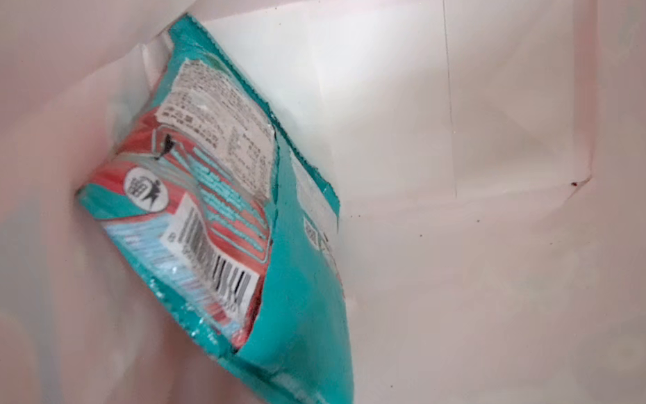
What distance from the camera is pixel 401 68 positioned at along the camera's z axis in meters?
0.276

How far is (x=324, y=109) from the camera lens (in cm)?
28.6

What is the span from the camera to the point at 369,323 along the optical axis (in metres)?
0.254

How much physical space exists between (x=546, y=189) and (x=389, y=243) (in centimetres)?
9.8

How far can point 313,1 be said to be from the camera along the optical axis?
25.8 centimetres

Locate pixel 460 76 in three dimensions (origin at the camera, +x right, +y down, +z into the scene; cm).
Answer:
(8.1, -6.9, 27.7)

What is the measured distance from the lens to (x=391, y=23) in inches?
10.44

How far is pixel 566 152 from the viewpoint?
0.280 metres

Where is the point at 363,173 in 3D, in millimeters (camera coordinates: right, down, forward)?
(24, -16, 284)

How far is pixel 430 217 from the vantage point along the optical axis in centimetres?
27.3

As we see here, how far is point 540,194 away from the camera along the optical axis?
27.4 cm

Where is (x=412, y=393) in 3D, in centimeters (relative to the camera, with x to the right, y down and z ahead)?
(4.6, 9.1, 23.9)

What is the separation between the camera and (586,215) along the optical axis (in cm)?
26.7
